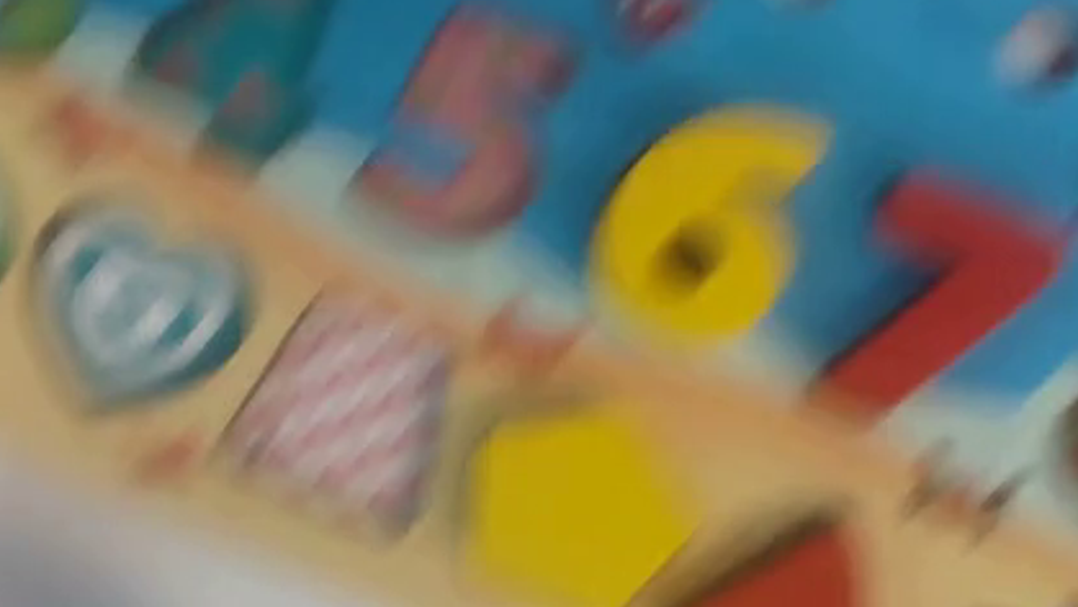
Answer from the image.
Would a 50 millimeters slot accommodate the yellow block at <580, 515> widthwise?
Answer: yes
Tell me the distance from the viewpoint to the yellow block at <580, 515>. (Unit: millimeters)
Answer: around 259 millimeters
